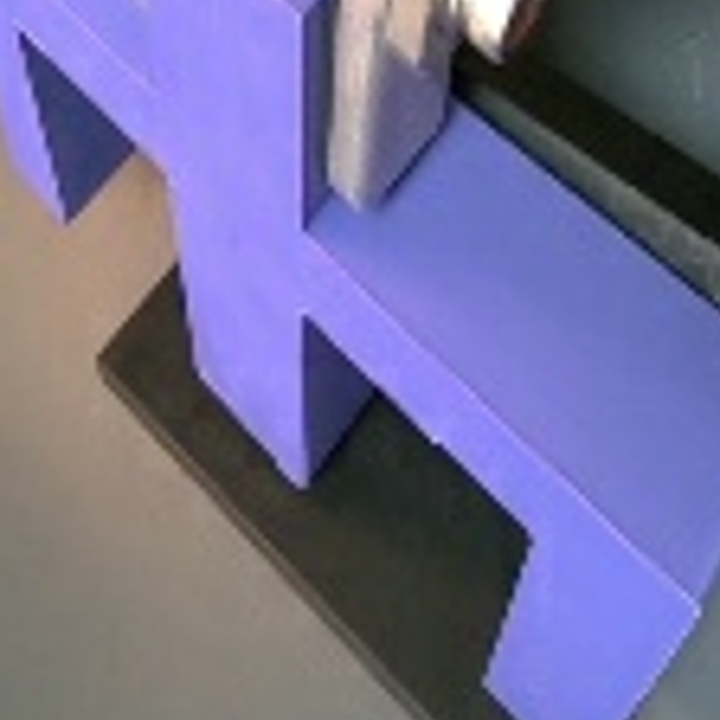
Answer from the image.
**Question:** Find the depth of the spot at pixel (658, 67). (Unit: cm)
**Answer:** around 19.2 cm

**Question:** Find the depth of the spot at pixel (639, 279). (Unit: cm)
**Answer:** around 14.7 cm

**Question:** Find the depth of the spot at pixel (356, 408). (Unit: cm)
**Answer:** around 21.1 cm

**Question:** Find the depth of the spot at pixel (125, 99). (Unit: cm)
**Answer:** around 16.1 cm

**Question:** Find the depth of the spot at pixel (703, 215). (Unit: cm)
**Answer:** around 15.7 cm

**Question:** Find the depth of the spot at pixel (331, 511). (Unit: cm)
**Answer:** around 20.6 cm

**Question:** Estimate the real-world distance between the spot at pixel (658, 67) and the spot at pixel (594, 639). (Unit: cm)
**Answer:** around 8.5 cm

